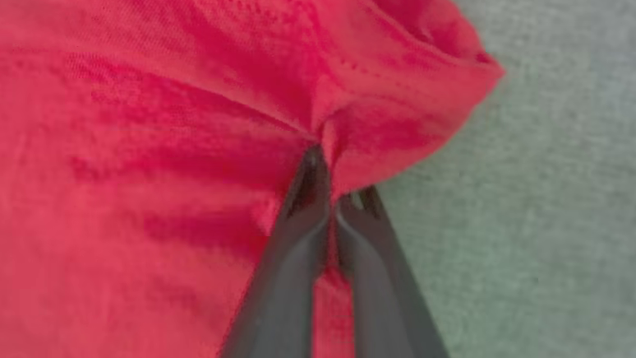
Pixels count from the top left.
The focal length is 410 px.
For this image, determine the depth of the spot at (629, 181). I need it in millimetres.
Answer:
88 mm.
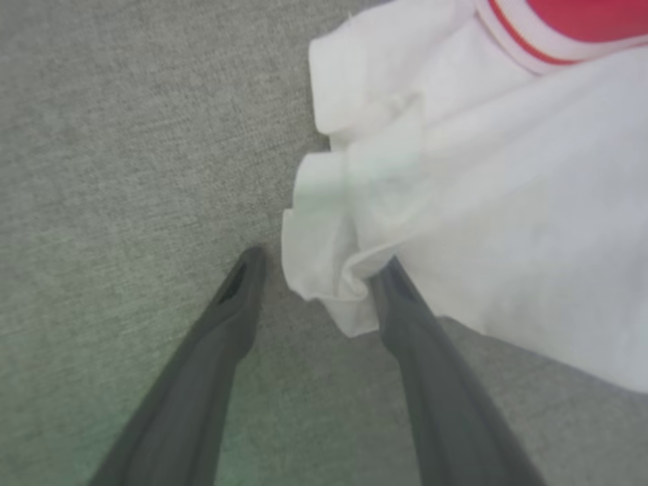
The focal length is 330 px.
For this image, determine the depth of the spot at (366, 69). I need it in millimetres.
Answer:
93 mm.
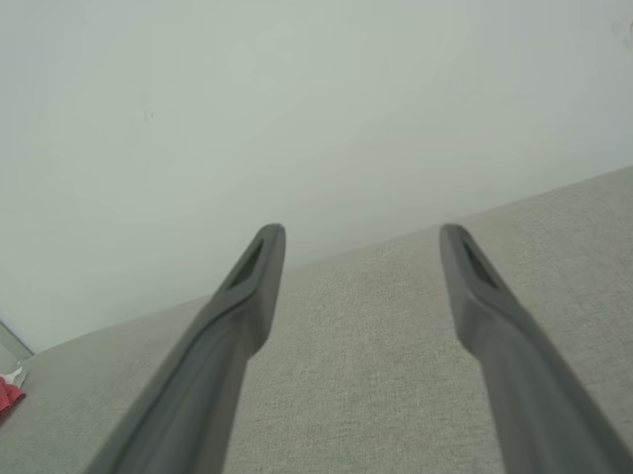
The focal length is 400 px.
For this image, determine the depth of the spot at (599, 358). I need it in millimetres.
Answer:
226 mm.
